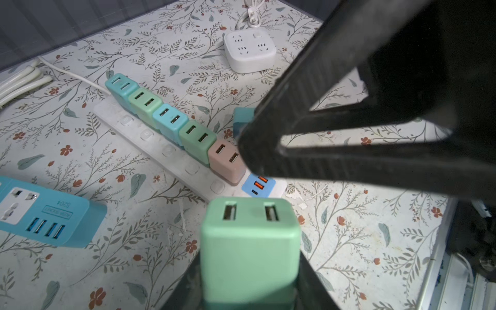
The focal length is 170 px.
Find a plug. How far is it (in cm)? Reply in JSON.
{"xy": [250, 231], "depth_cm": 6.6}
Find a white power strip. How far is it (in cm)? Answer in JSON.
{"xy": [197, 177], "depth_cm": 22.4}
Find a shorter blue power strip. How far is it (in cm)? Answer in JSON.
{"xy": [47, 215], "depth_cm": 19.3}
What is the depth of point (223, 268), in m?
0.067
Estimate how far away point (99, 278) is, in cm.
19.5
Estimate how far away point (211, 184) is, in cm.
21.9
